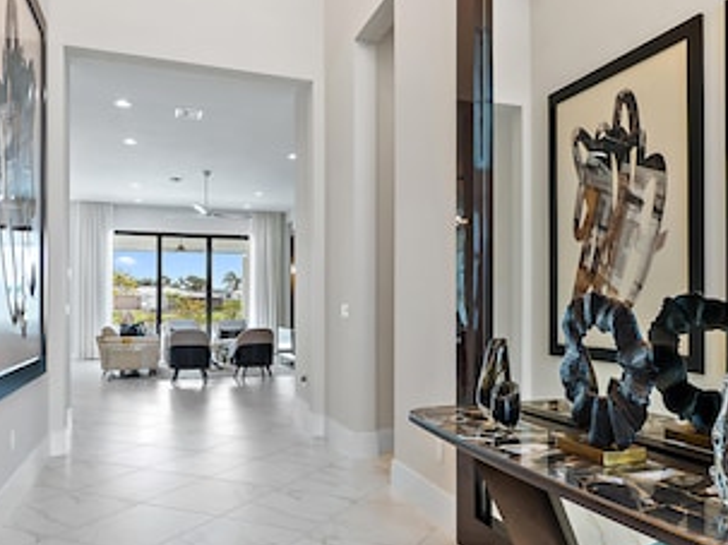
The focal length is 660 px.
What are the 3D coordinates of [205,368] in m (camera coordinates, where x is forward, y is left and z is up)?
(9.54, 2.23, -1.39)

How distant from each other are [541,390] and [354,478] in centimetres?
200

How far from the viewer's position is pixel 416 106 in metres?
3.62

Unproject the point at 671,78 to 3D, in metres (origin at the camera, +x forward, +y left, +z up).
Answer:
(1.81, -0.86, 0.54)

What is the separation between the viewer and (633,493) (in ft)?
4.45

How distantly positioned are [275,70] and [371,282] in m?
1.96

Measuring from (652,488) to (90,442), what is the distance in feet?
16.1

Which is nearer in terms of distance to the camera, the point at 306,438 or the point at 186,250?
the point at 306,438

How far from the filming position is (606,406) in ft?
5.31

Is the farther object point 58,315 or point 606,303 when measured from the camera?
point 58,315

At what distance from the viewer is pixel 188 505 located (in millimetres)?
3574

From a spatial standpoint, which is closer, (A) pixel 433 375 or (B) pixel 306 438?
(A) pixel 433 375

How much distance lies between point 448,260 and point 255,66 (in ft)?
9.83

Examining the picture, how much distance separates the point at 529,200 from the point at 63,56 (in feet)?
12.8

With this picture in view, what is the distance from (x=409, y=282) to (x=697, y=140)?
2.08 meters

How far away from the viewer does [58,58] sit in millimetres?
4938

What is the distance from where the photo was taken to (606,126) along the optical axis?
2064 millimetres

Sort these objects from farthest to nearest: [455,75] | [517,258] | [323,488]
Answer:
1. [323,488]
2. [455,75]
3. [517,258]

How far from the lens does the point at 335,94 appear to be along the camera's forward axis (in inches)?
208

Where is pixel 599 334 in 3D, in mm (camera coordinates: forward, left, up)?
(2040, -752, -200)

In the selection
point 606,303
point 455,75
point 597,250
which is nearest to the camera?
point 606,303

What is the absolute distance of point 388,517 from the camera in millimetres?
3314

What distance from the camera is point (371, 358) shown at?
4.76 meters
